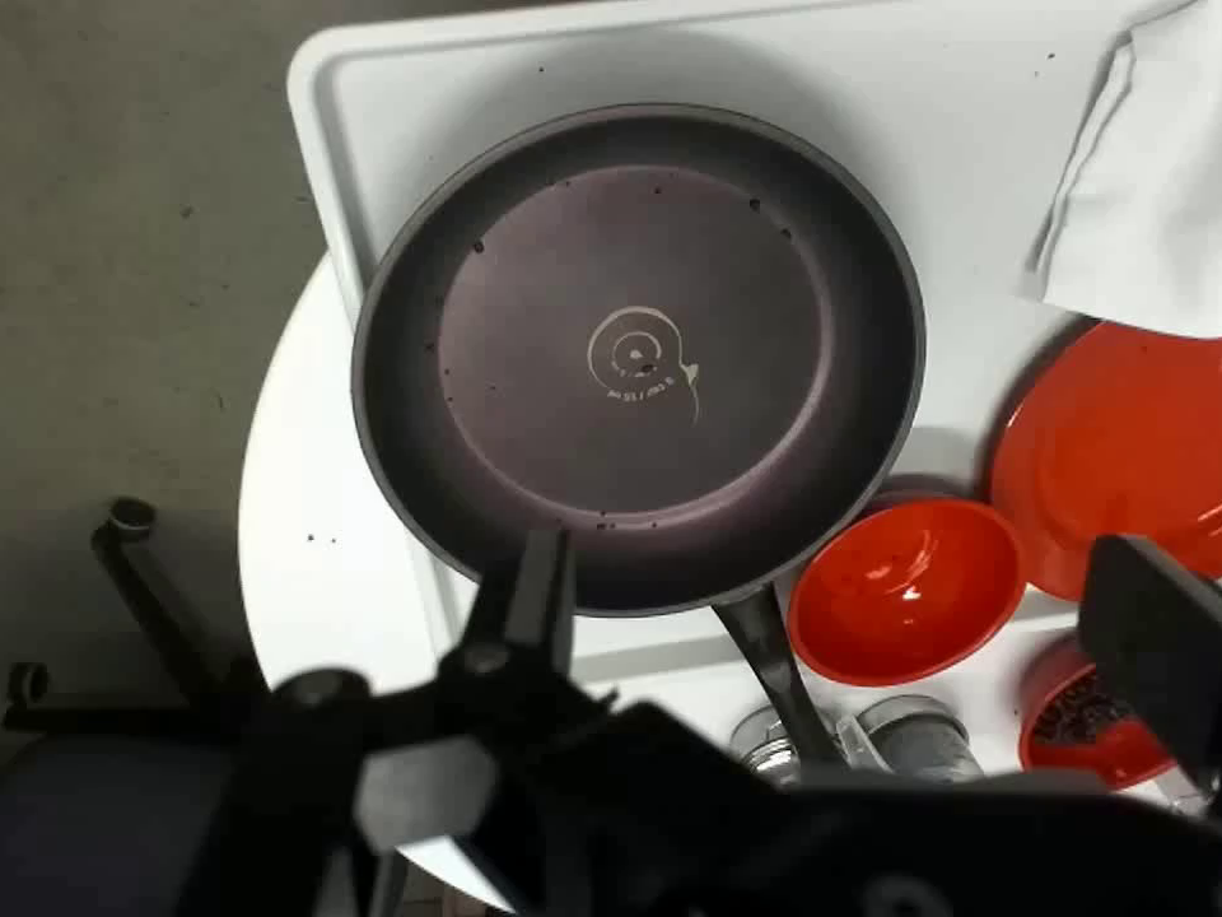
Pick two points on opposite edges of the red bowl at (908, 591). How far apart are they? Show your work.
Real size: about 16.1 cm
Opposite edges: (796, 647), (1015, 538)
Apparent size = sqrt((1015 - 796)^2 + (647 - 538)^2) = 245 px
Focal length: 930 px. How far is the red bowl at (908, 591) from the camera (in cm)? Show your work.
Distance = focal length * real size / apparent size = 930 * 16.1 / 245 = 61.1 cm
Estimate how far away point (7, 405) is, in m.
1.31
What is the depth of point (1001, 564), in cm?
63.1
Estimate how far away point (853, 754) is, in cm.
70.6
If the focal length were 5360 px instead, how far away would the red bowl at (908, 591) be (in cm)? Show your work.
Distance = focal length * real size / apparent size = 5360 * 16.1 / 245 = 352.2 cm
